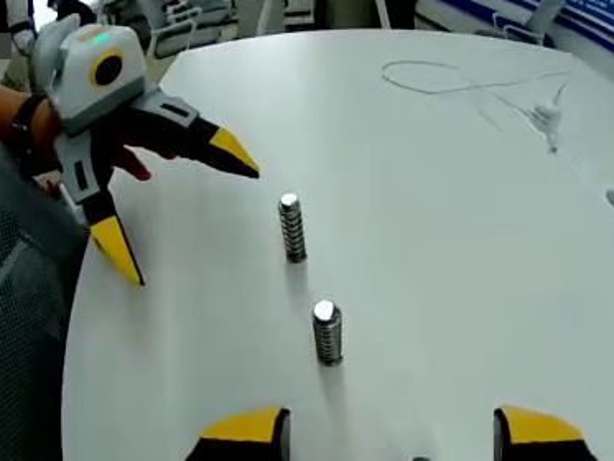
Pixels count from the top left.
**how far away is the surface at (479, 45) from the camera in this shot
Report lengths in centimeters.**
Roughly 71.4 cm from the viewpoint.

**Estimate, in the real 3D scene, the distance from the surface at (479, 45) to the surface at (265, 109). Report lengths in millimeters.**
About 625 mm, straight-line.

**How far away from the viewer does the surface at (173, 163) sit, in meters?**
Close to 0.384 m.

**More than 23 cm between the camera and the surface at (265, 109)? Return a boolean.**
True

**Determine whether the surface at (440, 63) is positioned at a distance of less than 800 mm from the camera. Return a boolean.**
True

